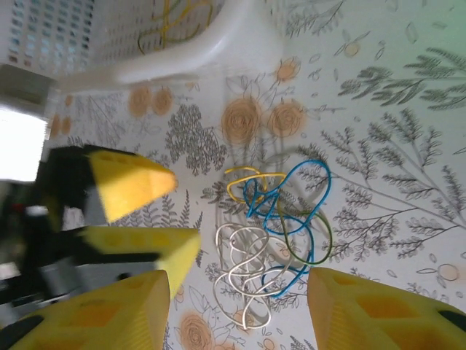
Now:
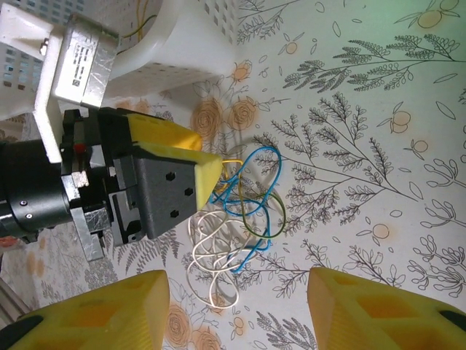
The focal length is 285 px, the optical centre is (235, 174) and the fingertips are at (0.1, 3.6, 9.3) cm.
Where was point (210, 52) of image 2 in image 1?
[261, 50]
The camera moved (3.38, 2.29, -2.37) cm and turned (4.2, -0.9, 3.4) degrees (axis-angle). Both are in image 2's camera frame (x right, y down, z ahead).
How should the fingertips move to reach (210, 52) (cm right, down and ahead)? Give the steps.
Same point in image 1: (261, 50)
Lens distortion: small
Corrected for the turn = (261, 50) rotated by (-4.2, 0.9, -3.4) degrees = (258, 73)
Parallax in x = 258 − 210 = 48 px
Pixels from centre = 258 − 235 = 23 px
Depth = (focal length × move right − pixels from centre × move ahead) / parallax = (285 × 3.38 − 23 × (-2.37)) / 48 = (963.3 − (-54.51)) / 48 = 1017.81 / 48 = 21.2 cm
Right of the camera = (x − centre x) × depth / focal length = (210 − 235) × 21.2 / 285 = -1.9 cm
Down from the camera = (y − centre y) × depth / focal length = (52 − 174) × 21.2 / 285 = -9.1 cm
Offset = (right, down, depth) − fingertips = (-1.9, -9.1, 21.2) − (0.1, 3.6, 9.3) = (-2.0, -12.7, 11.9) cm
If I closed now, would that point be between the fingertips? no
